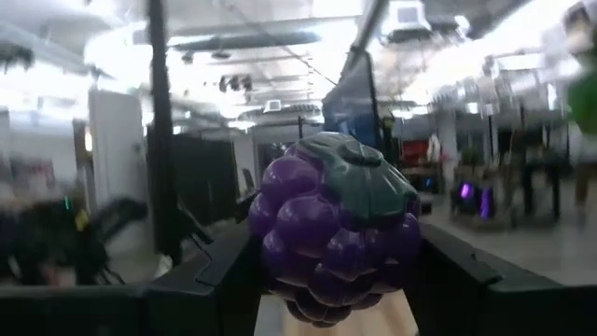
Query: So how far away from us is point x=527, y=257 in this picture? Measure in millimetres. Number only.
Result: 3125
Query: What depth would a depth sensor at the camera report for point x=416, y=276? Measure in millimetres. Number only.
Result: 85
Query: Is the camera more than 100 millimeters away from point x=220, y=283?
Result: no
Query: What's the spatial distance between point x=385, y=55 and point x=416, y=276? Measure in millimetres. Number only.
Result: 4964
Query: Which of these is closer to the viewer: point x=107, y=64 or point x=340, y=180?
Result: point x=340, y=180
